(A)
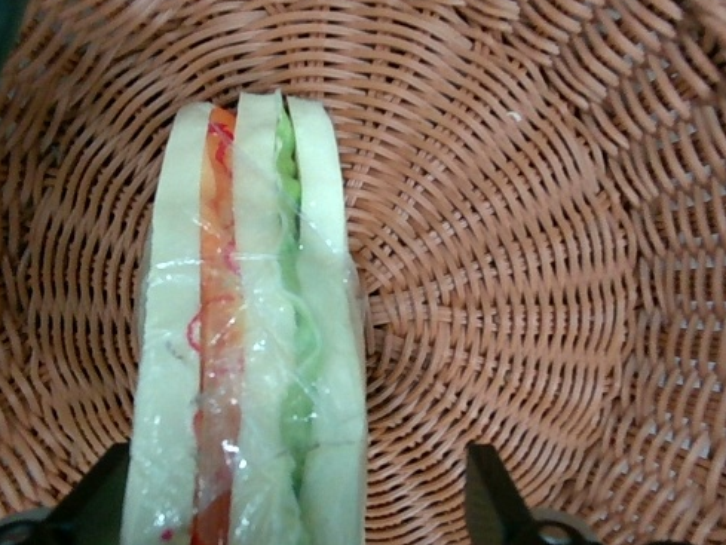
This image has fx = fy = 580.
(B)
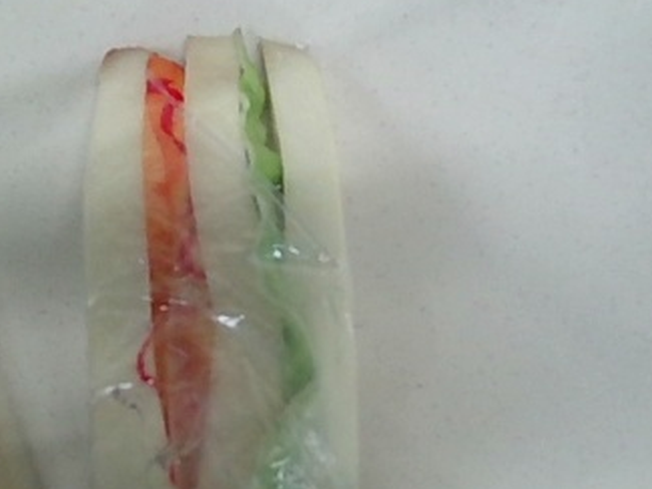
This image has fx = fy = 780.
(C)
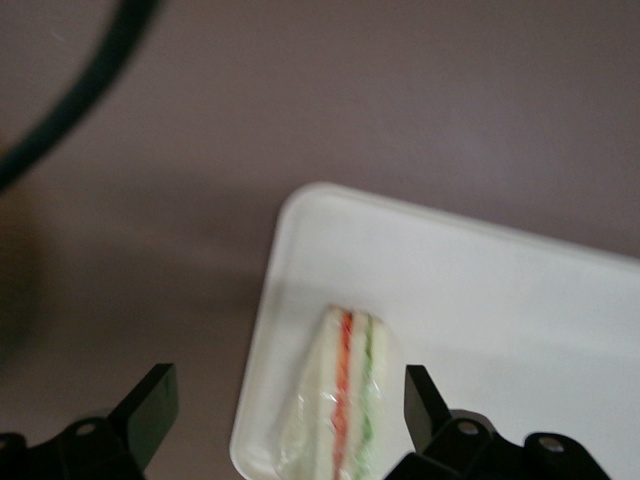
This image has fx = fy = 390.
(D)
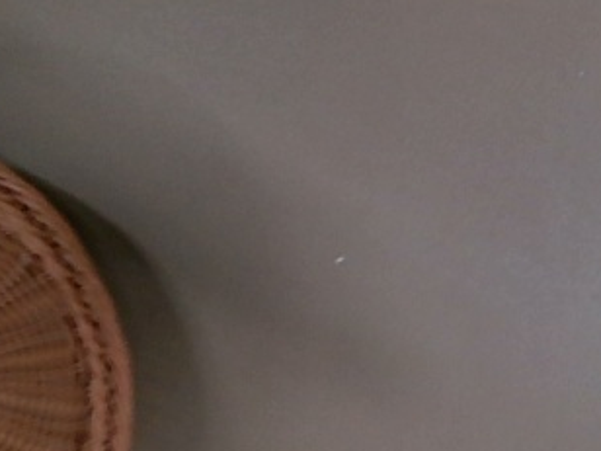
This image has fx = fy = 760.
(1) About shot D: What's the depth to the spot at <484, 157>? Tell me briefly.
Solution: From the lens, the spot at <484, 157> is about 41.1 cm away.
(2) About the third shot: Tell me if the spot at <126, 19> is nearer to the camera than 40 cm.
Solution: yes
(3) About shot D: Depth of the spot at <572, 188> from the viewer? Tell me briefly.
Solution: The estimated depth of the spot at <572, 188> from the camera is 40.4 cm.
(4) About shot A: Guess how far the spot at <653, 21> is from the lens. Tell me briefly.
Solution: The distance between the lens and the spot at <653, 21> is 15.8 cm.
